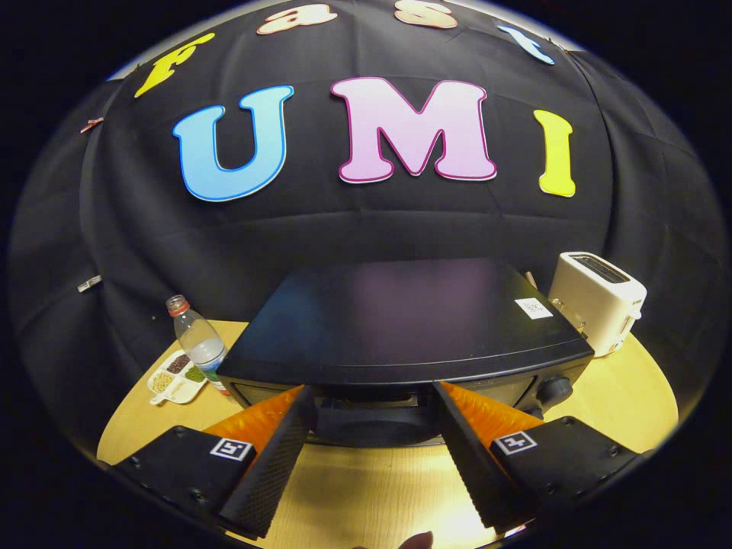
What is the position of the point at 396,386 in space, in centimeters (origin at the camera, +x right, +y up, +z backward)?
(1.9, -8.5, -14.5)

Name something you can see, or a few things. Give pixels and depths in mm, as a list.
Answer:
- toaster oven [405,320]: 212 mm
- plastic bottle [198,341]: 260 mm

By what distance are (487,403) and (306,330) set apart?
16.0 centimetres

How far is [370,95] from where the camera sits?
1.212ft

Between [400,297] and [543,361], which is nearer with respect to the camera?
[543,361]

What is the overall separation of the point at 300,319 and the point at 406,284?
0.125 meters

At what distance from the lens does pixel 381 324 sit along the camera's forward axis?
209mm

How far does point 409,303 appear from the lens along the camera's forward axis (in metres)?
0.239

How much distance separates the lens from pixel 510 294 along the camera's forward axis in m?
0.233

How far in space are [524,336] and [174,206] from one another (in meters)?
0.744

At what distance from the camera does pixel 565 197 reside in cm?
44.4

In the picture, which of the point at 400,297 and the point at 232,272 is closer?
the point at 400,297

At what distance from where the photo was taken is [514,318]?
0.195m

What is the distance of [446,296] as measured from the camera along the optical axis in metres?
0.244

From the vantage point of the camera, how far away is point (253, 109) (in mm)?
368

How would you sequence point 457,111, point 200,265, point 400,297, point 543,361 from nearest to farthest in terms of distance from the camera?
point 543,361
point 400,297
point 457,111
point 200,265

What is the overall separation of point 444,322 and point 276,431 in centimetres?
16.7

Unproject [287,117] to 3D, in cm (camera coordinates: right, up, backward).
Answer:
(-16.8, 37.7, -39.0)
